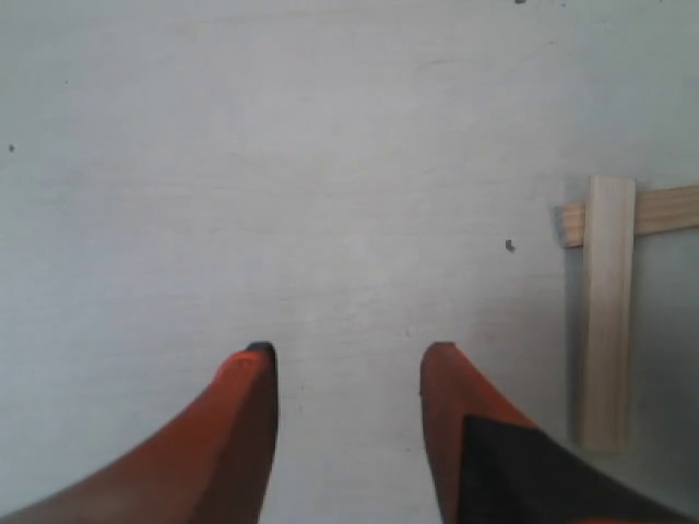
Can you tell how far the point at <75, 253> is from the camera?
8.1 inches.
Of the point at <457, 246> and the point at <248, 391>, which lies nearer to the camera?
The point at <248, 391>.
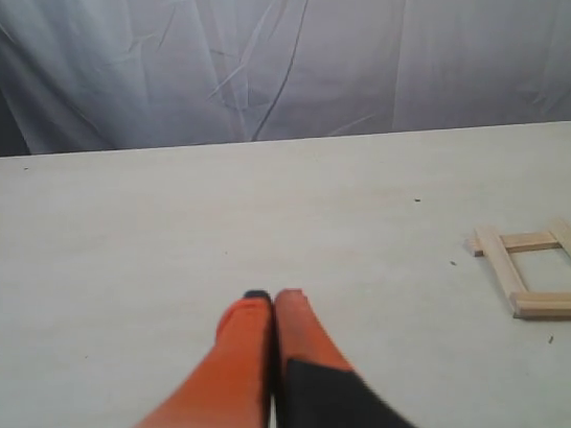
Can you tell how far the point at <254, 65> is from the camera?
31.3 inches.
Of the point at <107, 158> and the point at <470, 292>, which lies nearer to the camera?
The point at <470, 292>.
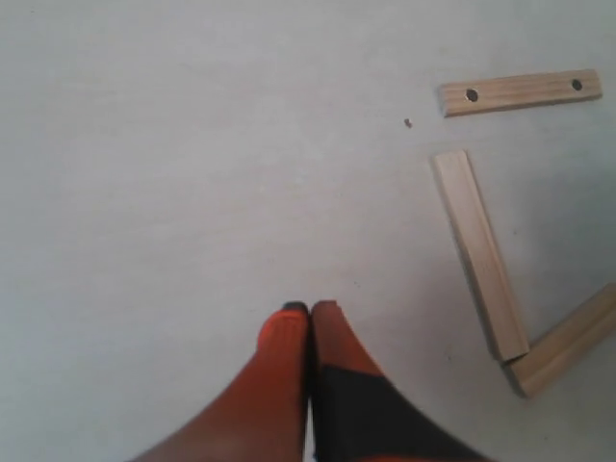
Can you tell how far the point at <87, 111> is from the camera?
8.7 inches.
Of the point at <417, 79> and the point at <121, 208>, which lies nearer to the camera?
The point at <121, 208>.
